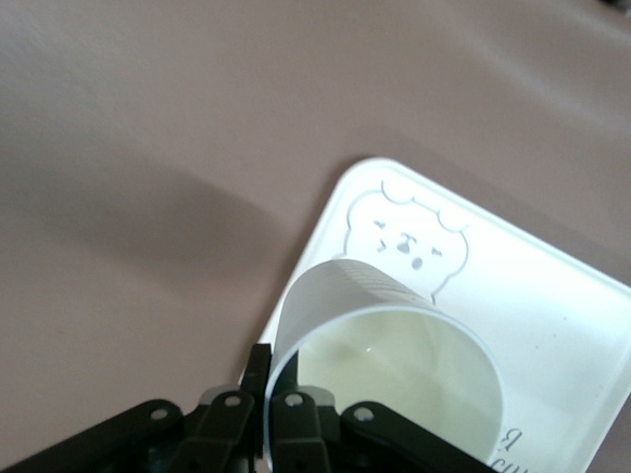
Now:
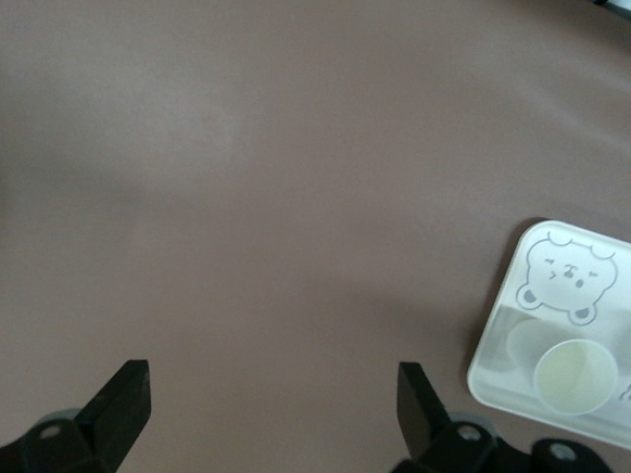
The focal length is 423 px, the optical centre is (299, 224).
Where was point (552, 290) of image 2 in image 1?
[378, 268]
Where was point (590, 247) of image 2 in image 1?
[437, 213]
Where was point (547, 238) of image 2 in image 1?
[380, 189]
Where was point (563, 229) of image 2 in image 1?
[403, 178]
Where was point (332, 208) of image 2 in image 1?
[41, 85]
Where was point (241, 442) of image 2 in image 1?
out of view
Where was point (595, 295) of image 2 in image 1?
[436, 283]
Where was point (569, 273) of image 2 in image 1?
[405, 247]
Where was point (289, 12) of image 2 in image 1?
out of view
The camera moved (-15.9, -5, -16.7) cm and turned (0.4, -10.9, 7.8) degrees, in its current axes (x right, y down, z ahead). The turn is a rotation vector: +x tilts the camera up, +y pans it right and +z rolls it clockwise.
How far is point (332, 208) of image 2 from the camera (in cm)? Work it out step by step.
Same point in image 1: (41, 85)
Lens distortion: small
Corrected for the turn = (41, 85) rotated by (-0.4, 10.9, -7.8) degrees = (127, 129)
Shift in x = 127 - 332 = -205 px
Pixels from centre = 127 - 299 = -172 px
Depth = (focal length × move right - pixels from centre × move ahead) / shift = (423 × (-15.9) - (-172) × (-16.7)) / (-205) = (-6725.7 - 2872.4) / (-205) = -9598.1 / (-205) = 46.8 cm
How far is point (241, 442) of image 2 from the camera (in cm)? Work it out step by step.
Same point in image 1: out of view, so can't triangulate
Depth ≈ 50.1 cm
